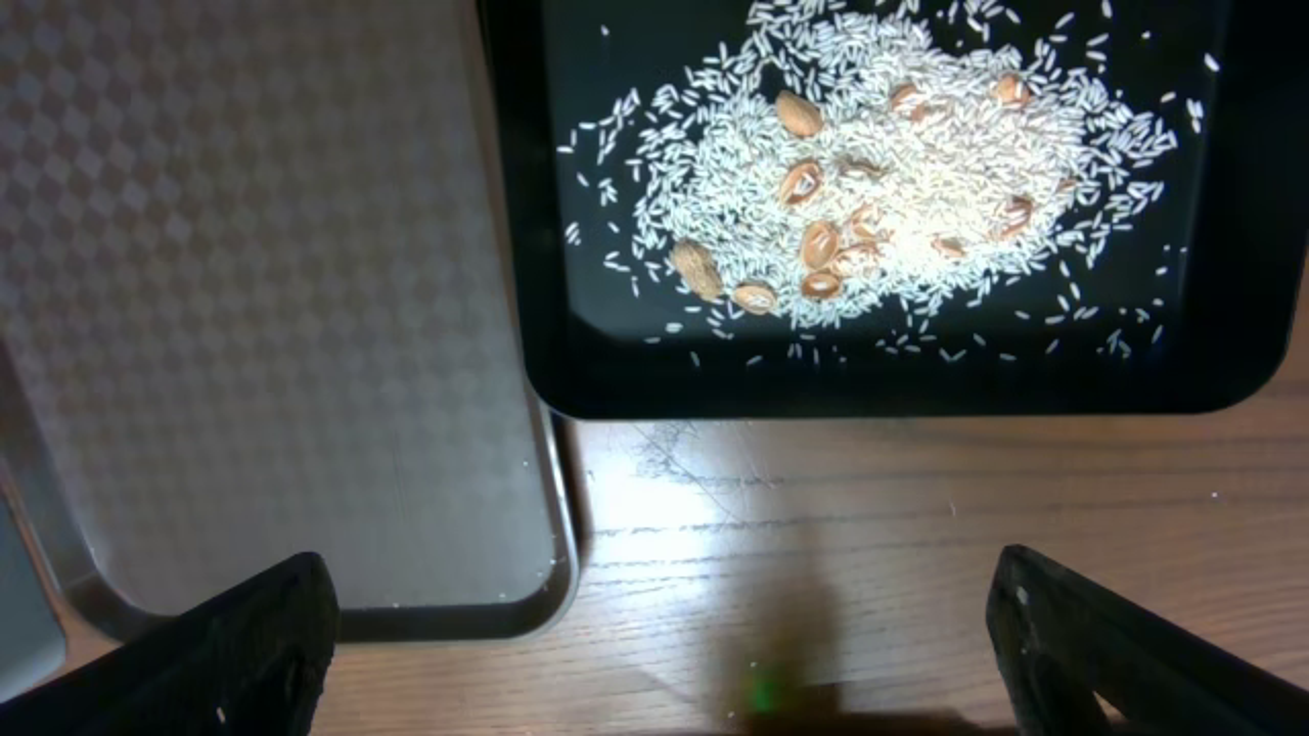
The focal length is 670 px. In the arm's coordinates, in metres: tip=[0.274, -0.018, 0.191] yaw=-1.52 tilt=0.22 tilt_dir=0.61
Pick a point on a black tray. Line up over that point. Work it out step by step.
Black tray: at (1230, 215)
Spot straight below the gripper: (705, 333)
Gap right in the picture ≈ 0.193 m
Gap up in the picture ≈ 0.052 m
Picture right, in the arm's axes = (cos(yaw), sin(yaw)) = (cos(-1.52), sin(-1.52)) = (0.051, -0.999)
Picture up, in the arm's axes = (-sin(yaw), cos(yaw)) = (0.999, 0.051)
Move = gap right · picture right + gap up · picture up = 0.193 · (0.051, -0.999) + 0.052 · (0.999, 0.051) = (0.062, -0.190) m
Goal = tip + move = (0.274, -0.018) + (0.062, -0.190) = (0.336, -0.208) m
Length of the move = √(0.062² + (-0.190)²) = 0.200 m
Lined up already (within 0.02 m)? 0.200 ≥ 0.02, so no
